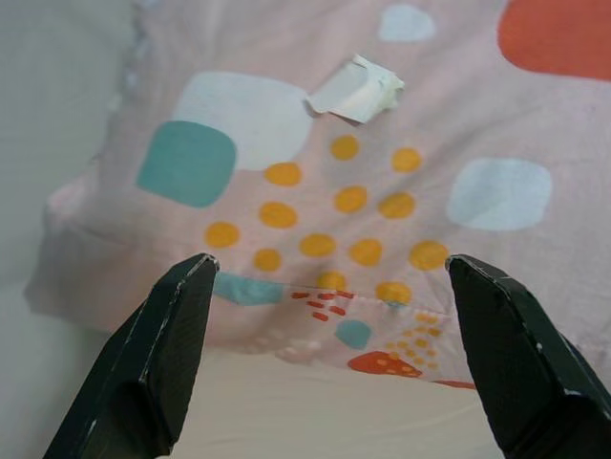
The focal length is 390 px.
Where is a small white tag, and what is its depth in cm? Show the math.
Position in the image: (356, 87)
Edges: (335, 114), (387, 69)
Size in the image = √((387 − 335)² + (114 − 69)²) = 69 px
Physical size ≈ 3.5 cm
Depth = focal length × physical size / size in the image = 390 × 3.5 / 69 = 19.8 cm
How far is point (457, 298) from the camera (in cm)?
10.8
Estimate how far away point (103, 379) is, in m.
0.07
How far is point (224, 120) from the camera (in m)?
0.21
